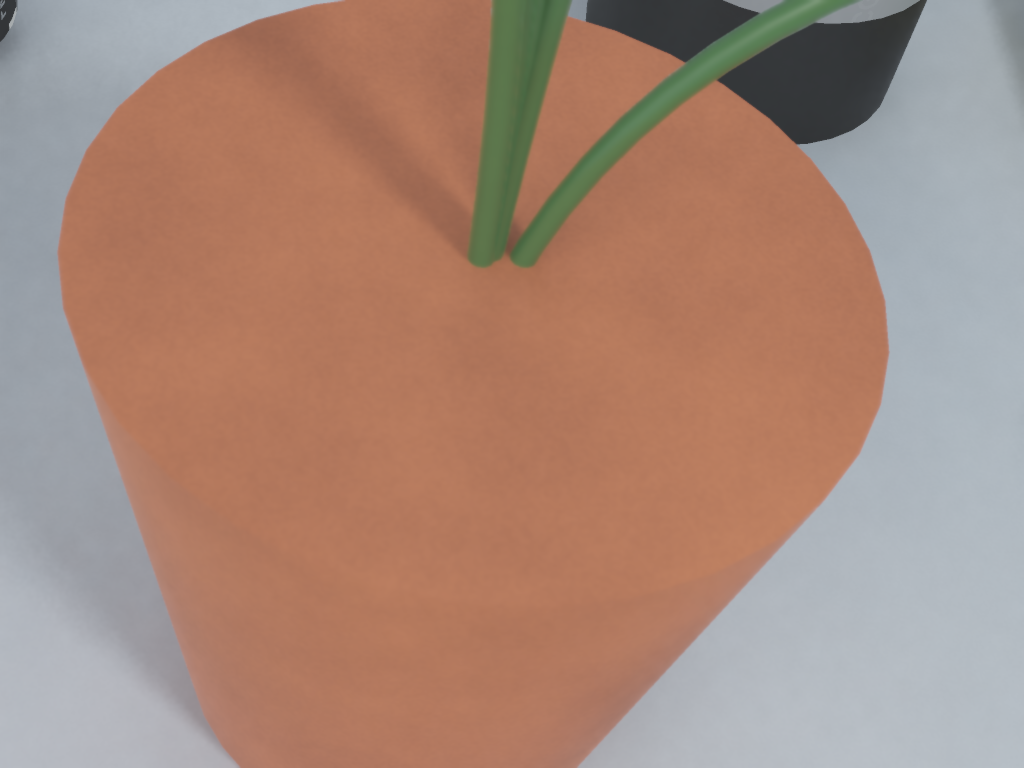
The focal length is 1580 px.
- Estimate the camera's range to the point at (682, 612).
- 20.5 centimeters
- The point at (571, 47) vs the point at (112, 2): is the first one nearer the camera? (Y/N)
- Y
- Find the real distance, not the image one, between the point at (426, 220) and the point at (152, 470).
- 5.6 centimeters
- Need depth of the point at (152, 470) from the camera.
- 19.6 centimeters
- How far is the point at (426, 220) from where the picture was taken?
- 22.7 centimeters
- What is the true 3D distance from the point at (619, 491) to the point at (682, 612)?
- 1.9 centimeters
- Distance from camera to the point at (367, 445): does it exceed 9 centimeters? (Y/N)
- Y
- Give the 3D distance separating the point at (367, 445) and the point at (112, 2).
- 25.4 centimeters
